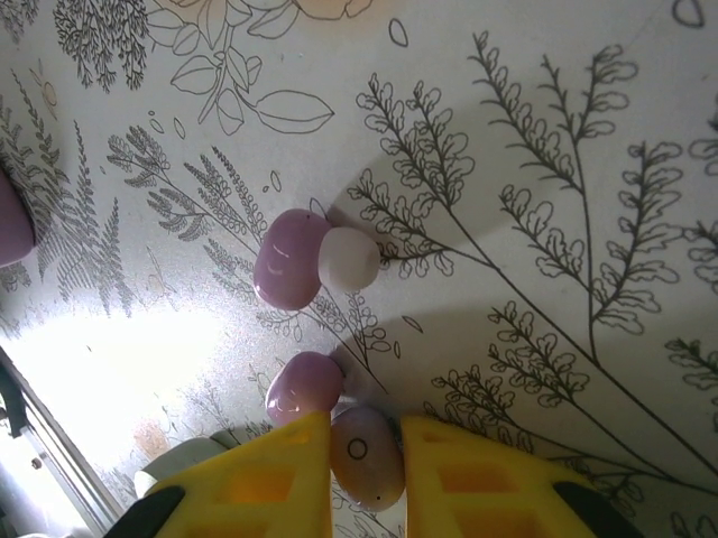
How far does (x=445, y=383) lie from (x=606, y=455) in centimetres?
2.9

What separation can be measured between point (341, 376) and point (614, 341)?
5.8cm

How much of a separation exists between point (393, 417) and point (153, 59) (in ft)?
0.340

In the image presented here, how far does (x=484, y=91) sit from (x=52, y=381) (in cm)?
30.7

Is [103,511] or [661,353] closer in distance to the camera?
[661,353]

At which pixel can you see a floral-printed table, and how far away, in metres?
[539,168], 0.063 metres

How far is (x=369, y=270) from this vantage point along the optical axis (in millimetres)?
81

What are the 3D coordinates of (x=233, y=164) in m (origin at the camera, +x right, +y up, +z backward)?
(-0.030, 0.024, -0.102)

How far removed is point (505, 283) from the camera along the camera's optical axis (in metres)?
0.072

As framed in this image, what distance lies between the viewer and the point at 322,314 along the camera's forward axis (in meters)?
0.101

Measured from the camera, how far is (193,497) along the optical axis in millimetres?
61

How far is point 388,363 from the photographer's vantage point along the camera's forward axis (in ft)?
0.306

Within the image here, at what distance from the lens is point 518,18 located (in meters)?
0.058

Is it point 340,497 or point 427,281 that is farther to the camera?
point 340,497

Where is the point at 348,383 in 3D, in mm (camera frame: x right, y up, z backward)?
(-3, -27, -103)

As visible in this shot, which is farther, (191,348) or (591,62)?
(191,348)

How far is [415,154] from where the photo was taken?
0.074 metres

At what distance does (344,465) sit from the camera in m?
0.090
